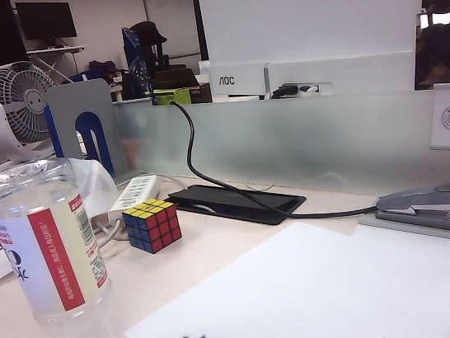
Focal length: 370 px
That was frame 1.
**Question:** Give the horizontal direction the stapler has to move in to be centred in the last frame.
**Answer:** left

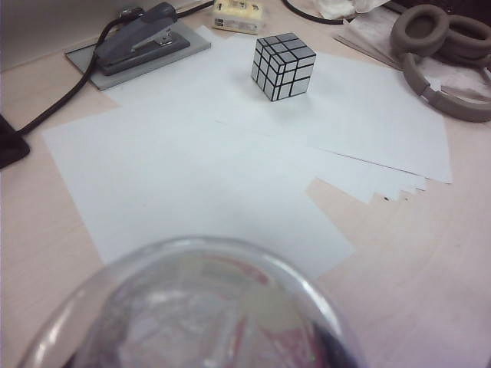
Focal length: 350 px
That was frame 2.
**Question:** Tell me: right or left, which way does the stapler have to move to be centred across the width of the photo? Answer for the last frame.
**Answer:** right

